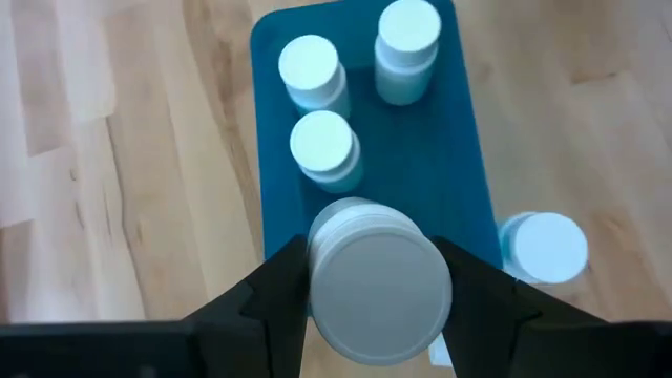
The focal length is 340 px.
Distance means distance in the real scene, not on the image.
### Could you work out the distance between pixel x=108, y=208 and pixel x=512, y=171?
Best guess: 31.8 cm.

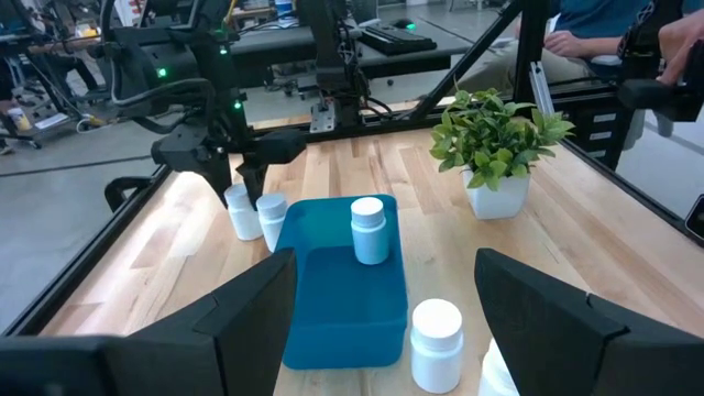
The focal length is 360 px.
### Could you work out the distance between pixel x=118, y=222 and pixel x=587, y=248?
Best guess: 56.6 cm.

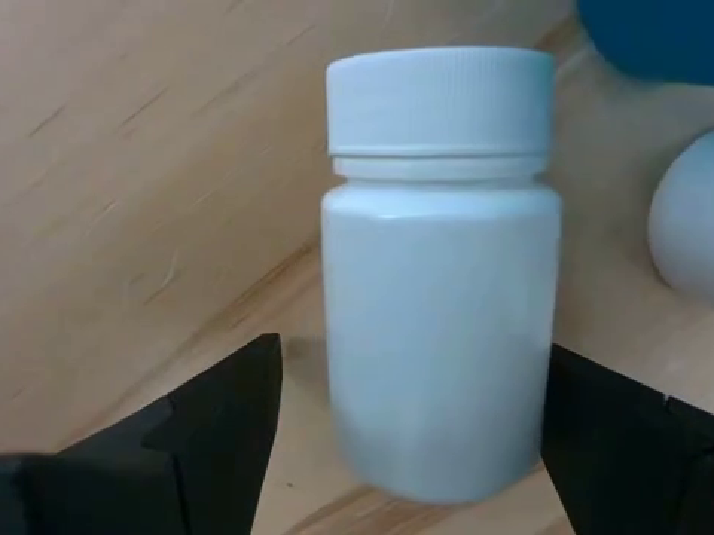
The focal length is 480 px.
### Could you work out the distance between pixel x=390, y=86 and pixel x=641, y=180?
Best guess: 6.8 cm.

